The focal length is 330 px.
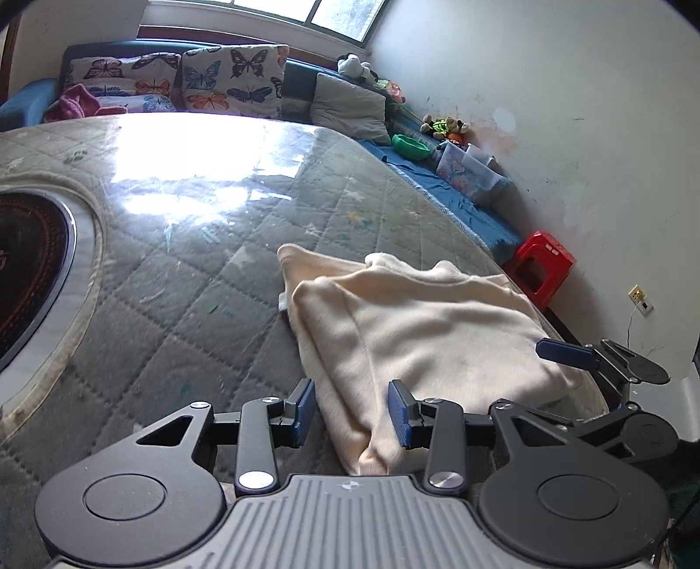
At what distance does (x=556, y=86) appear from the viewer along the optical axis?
1.403 m

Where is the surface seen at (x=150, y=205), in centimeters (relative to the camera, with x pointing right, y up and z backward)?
(-17.4, 8.8, -23.2)

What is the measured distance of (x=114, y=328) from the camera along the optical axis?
151mm

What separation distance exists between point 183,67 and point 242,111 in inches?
17.22

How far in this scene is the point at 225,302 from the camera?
20.0 centimetres

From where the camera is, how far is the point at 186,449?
6.7 centimetres

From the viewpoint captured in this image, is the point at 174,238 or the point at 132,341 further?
the point at 174,238

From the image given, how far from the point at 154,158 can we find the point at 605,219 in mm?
2088

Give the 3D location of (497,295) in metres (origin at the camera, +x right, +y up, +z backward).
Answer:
(0.151, 0.012, -0.317)

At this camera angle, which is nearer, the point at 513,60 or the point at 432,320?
the point at 432,320

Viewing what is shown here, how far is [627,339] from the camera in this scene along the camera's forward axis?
1.449m

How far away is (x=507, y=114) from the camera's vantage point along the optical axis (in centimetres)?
172.6

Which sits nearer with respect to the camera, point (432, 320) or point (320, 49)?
point (432, 320)

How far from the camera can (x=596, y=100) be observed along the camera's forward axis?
1242 millimetres

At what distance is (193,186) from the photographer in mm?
278

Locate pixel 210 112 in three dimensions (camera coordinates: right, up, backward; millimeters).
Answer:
(-716, 981, -1319)

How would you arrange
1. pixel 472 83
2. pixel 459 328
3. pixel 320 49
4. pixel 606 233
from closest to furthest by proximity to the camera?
1. pixel 459 328
2. pixel 606 233
3. pixel 472 83
4. pixel 320 49

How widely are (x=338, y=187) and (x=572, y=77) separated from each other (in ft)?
6.845

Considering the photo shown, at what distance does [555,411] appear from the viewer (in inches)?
9.98

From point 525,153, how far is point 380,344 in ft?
7.011

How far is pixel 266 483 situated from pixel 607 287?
212.8cm

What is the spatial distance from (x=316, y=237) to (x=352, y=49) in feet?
10.074

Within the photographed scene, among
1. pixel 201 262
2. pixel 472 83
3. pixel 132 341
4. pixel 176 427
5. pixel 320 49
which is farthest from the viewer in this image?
pixel 320 49
